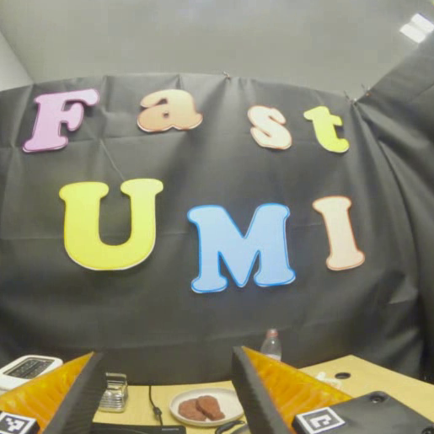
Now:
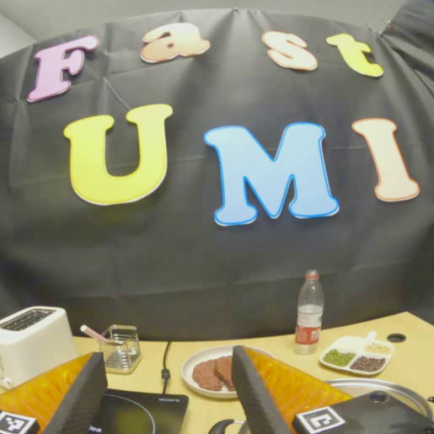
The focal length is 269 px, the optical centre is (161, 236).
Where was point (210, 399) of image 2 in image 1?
[197, 428]
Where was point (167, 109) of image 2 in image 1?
[158, 184]
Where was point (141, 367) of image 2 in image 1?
[131, 406]
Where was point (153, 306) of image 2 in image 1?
[135, 357]
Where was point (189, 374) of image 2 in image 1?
[175, 410]
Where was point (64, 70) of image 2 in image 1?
[62, 123]
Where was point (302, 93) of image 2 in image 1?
[275, 171]
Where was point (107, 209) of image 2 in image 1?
[98, 273]
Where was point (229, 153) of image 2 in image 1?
[208, 231]
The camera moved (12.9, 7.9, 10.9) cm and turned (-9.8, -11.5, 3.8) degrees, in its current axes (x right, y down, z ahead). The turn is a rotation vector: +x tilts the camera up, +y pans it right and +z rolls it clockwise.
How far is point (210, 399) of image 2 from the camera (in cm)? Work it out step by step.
Same point in image 1: (197, 428)
Lens distortion: too large to triangulate
Depth ≈ 42.9 cm
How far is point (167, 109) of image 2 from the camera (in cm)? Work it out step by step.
Same point in image 1: (158, 184)
Lens distortion: too large to triangulate
Depth ≈ 74.9 cm
